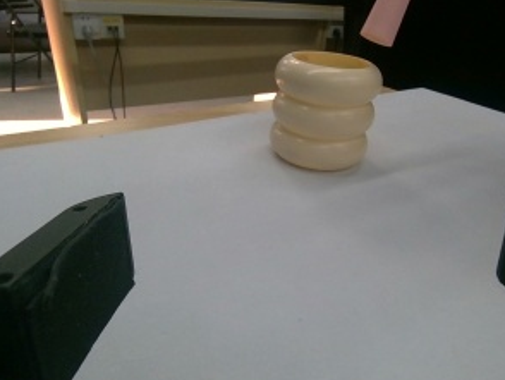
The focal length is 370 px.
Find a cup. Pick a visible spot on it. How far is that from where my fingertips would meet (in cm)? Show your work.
Where the fingertips would meet: at (308, 206), depth ≈ 11.2 cm
Cup: at (325, 110), depth ≈ 34.2 cm
Ahead = object depth − fingertip depth = 34.2 − 11.2 = 23.0 cm
Right of the fingertips ≈ 3.7 cm
Down from the fingertips ≈ -8.3 cm
Straight-line distance = √(ahead² + right² + down²) = √(23.0² + 3.7² + (-8.3)²) = 24.7 cm
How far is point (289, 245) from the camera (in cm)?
26.8
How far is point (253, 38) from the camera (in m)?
1.684
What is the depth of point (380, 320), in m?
0.214
